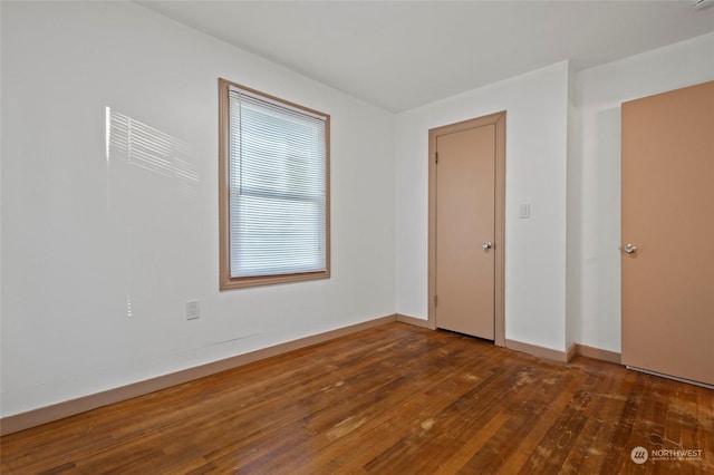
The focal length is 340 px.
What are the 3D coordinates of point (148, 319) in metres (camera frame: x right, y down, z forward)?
(-1.38, 0.55, 2.25)

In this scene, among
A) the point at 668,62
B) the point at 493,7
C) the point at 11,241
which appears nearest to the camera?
the point at 11,241

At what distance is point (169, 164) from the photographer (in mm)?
2350

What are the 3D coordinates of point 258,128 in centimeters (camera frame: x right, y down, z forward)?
(-83, -91, 284)

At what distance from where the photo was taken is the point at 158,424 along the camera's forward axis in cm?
189

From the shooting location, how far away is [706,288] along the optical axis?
2.34m

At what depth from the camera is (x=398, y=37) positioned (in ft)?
8.27

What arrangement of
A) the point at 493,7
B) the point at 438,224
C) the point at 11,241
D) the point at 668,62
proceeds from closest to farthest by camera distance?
the point at 11,241, the point at 493,7, the point at 668,62, the point at 438,224

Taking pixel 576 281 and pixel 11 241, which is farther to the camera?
pixel 576 281

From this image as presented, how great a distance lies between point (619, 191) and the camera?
2770 millimetres

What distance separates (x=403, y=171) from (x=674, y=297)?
271 centimetres

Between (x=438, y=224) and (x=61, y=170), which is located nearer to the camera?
(x=61, y=170)

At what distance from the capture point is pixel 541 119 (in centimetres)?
299

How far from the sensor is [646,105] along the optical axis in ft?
8.46

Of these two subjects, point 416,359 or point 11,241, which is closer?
point 11,241

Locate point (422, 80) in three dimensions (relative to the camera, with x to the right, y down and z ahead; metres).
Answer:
(0.63, -1.51, 3.25)

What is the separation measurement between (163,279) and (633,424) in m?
2.97

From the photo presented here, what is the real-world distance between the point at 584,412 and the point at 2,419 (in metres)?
3.20

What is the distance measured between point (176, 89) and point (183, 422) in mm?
2160

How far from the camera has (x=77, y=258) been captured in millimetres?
1982

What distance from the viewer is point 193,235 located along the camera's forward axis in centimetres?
247

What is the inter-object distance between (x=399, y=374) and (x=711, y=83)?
3003mm

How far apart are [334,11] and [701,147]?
8.86 ft
